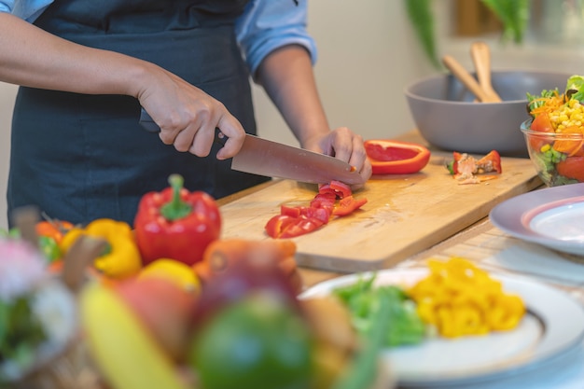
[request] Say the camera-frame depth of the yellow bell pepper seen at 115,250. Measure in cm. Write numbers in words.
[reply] one hundred thirty-three centimetres
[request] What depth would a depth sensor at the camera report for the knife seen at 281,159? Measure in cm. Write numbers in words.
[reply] one hundred seventy-four centimetres
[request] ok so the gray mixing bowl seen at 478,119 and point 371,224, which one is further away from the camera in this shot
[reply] the gray mixing bowl seen at 478,119
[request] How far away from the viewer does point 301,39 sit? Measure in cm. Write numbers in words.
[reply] two hundred eleven centimetres
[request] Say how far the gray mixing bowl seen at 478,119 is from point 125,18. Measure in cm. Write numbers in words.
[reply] fifty-three centimetres
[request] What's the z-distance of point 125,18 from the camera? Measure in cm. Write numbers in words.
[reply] one hundred eighty-four centimetres
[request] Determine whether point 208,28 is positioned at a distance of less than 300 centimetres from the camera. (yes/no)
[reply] yes
